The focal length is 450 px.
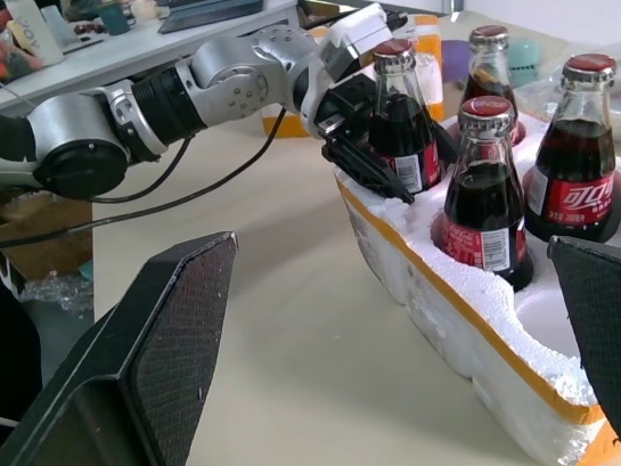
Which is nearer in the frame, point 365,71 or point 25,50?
point 365,71

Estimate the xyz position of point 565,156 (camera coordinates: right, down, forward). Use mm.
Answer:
(156, -47, 266)

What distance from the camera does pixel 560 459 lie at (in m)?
0.240

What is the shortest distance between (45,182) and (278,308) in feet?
0.701

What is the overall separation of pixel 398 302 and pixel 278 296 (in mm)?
107

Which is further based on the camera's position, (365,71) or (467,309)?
(365,71)

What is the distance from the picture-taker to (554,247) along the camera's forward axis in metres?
0.099

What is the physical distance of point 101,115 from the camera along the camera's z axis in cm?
37.2

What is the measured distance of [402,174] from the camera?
0.320 metres

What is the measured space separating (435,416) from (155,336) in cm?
27.6

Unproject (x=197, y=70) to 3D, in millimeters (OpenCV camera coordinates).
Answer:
(-93, -135, 369)

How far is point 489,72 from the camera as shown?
13.14 inches

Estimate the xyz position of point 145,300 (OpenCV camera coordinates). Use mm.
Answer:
(-25, 10, 69)

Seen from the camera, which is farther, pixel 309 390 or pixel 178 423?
pixel 309 390

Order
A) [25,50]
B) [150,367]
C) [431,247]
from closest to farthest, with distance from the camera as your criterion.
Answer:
[150,367], [431,247], [25,50]

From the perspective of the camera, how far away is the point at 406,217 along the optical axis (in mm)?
306

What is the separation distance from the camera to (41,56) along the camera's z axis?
1.331 meters

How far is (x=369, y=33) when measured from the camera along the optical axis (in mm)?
316

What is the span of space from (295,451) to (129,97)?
302 millimetres

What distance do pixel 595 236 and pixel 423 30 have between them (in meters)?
0.360

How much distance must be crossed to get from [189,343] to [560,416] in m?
0.200

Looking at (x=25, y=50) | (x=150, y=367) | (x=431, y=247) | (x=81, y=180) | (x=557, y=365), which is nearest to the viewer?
(x=150, y=367)

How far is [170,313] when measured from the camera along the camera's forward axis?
6.9 centimetres
